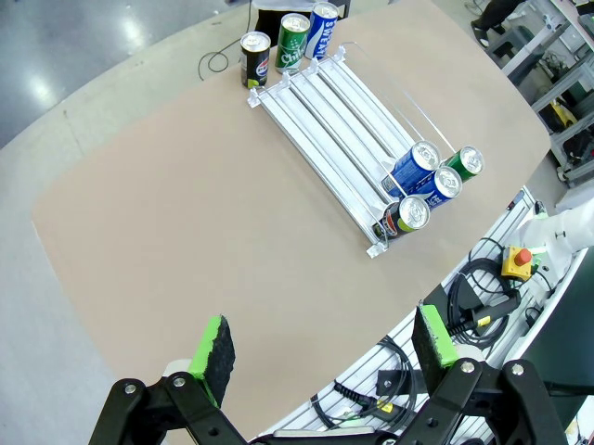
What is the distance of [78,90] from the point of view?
147.8 cm

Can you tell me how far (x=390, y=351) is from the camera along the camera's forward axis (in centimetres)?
69.1

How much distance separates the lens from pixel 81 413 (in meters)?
1.146

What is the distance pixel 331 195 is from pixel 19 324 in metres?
1.603

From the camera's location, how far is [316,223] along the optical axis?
0.589 m

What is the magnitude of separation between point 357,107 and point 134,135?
44.6cm

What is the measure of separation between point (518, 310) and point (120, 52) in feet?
7.205

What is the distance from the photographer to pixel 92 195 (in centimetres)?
53.6

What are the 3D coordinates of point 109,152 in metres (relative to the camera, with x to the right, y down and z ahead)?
(-0.351, -0.139, 0.558)

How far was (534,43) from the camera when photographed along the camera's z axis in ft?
4.375

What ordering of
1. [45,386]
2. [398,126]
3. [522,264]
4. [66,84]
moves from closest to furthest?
[398,126]
[522,264]
[45,386]
[66,84]

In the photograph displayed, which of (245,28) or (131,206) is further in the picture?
(245,28)

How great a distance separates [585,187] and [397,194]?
1.977m

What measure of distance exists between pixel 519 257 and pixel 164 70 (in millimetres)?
1788

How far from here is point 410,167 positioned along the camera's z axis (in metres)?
0.510

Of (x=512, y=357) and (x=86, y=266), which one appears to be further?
(x=512, y=357)

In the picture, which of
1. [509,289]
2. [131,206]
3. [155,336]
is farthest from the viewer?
[509,289]

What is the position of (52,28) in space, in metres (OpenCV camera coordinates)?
(-1.648, -1.339, 1.543)

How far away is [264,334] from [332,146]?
0.362 metres

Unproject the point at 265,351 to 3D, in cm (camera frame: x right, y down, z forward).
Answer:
(-5.0, 20.7, 52.7)

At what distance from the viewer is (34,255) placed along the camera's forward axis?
4.154 feet

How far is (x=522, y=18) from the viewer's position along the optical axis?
2.304 metres

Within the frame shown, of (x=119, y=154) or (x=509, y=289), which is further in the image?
(x=509, y=289)
